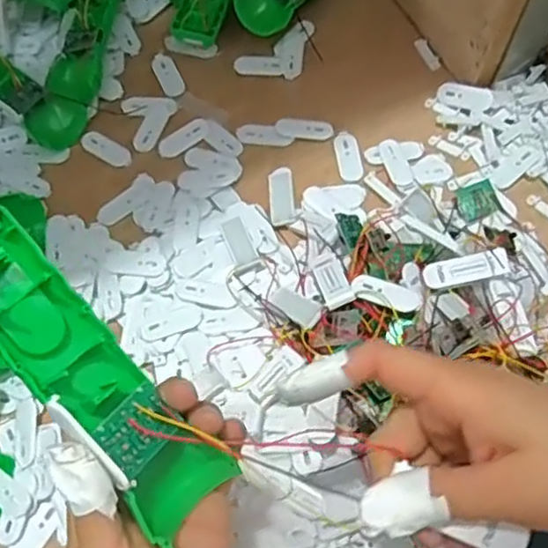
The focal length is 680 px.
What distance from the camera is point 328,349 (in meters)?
0.468

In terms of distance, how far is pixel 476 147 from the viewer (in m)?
0.574

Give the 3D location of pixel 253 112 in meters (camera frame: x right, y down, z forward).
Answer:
(-0.018, -0.142, 0.600)

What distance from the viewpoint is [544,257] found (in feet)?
1.727

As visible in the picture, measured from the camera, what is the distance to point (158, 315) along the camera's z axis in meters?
0.519

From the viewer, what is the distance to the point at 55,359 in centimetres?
29.5

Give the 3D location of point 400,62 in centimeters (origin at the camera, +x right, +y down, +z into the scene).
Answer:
(11.2, -18.8, 60.8)

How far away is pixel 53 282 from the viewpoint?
0.296 metres

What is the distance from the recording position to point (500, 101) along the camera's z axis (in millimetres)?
581

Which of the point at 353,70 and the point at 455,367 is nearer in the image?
the point at 455,367

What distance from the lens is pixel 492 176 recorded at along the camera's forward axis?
56.6 cm

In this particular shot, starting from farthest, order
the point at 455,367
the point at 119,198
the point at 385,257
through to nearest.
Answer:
the point at 119,198 → the point at 385,257 → the point at 455,367

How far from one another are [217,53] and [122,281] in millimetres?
232

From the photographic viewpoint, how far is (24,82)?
0.566 metres

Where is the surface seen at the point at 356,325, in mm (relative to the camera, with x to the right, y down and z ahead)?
(57, 35, 470)

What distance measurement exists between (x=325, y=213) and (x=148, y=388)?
287 mm

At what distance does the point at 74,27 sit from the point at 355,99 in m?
0.251

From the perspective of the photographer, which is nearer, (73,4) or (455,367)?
(455,367)

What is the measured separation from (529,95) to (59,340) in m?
0.461

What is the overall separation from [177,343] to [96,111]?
0.221m

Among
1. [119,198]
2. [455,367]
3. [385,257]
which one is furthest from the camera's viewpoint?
[119,198]

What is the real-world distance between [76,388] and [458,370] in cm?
16.4

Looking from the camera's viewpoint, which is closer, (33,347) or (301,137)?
(33,347)
